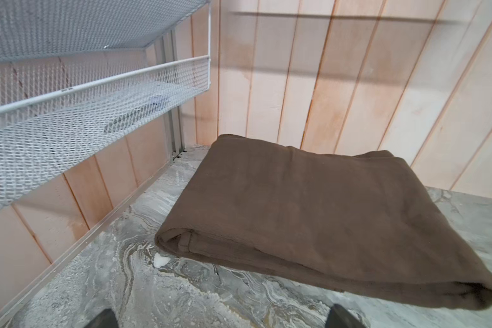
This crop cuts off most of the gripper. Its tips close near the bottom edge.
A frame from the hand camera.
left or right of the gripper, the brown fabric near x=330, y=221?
right
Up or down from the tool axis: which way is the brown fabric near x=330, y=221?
down
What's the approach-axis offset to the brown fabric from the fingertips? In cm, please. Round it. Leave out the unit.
17
